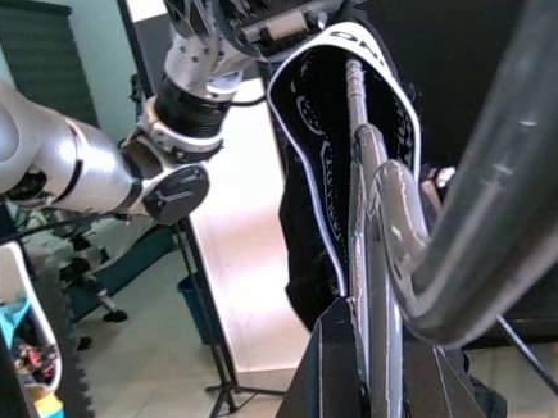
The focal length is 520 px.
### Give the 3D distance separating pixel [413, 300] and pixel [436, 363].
About 0.017 m.

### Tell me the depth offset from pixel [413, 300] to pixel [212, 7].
0.239 m behind.

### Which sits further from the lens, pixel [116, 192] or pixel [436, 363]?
My answer is pixel [116, 192].

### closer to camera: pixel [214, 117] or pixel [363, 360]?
Pixel [363, 360] sits closer.

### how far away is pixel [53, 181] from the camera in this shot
About 0.363 m.

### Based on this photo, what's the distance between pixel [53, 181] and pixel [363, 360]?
That's roughly 0.337 m.

